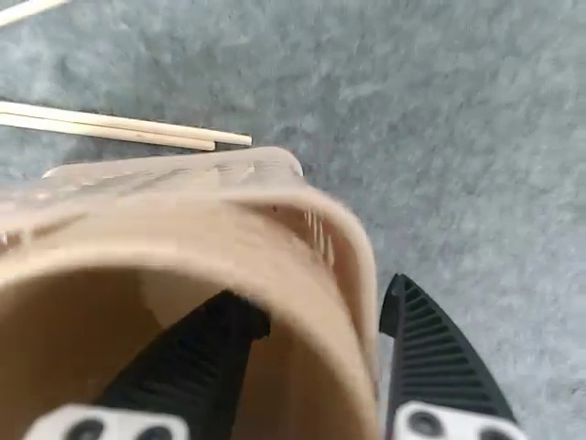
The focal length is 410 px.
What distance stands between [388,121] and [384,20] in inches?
2.02

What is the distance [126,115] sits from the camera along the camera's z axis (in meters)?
0.221

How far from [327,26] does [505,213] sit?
148mm

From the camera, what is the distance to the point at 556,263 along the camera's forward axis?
251 mm

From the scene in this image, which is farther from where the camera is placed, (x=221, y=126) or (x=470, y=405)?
(x=221, y=126)

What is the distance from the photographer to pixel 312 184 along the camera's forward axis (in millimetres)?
236

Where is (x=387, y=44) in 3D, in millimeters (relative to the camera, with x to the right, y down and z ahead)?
(52, -91, 221)

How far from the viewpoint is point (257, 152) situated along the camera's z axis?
0.230m

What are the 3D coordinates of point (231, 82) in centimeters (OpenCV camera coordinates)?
(-3.1, -7.1, 21.9)

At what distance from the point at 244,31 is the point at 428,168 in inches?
4.92

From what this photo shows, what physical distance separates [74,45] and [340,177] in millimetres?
155

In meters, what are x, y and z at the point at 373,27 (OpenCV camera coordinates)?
(0.044, -0.099, 0.218)

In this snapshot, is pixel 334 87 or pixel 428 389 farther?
pixel 334 87

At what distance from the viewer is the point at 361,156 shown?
235mm

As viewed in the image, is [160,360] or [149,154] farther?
[149,154]

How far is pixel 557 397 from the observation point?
27.8 cm

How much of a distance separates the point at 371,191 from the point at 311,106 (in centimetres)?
5.9

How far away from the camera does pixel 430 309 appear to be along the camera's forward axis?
0.115 meters

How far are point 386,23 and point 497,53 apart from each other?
0.063 meters

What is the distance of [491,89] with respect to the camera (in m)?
0.230

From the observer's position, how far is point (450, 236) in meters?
0.249
